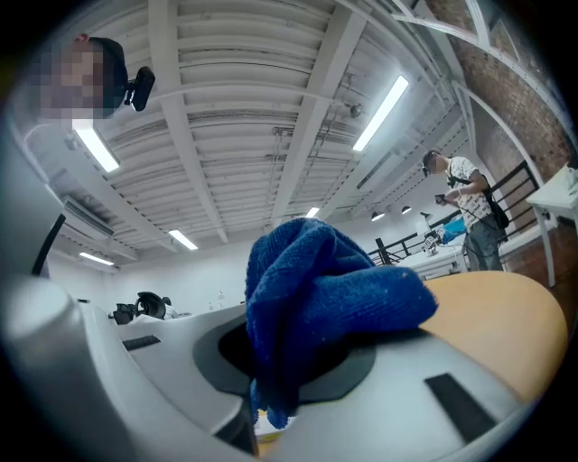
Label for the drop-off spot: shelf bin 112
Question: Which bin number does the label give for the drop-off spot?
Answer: Bin 112

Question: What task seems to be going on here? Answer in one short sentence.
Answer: The gripper seems to be picking up or moving a piece of fabric.

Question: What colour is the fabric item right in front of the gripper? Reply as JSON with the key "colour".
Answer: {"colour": "blue"}

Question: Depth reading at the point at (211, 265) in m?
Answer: 3.47

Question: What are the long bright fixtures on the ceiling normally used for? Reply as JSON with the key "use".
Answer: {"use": "lighting the room"}

